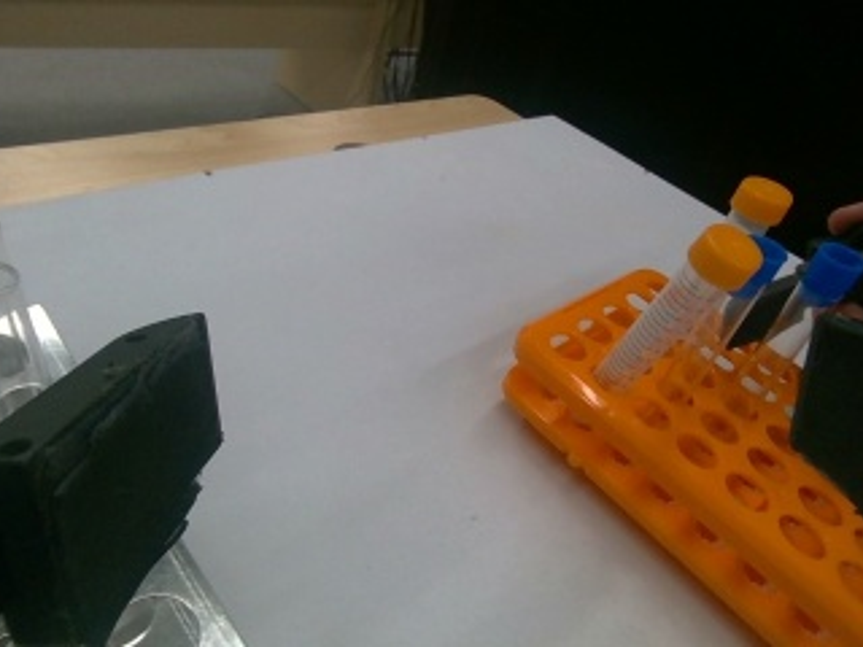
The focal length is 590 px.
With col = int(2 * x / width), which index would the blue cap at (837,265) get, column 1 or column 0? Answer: column 1
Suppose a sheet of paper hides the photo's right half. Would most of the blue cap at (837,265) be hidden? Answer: yes
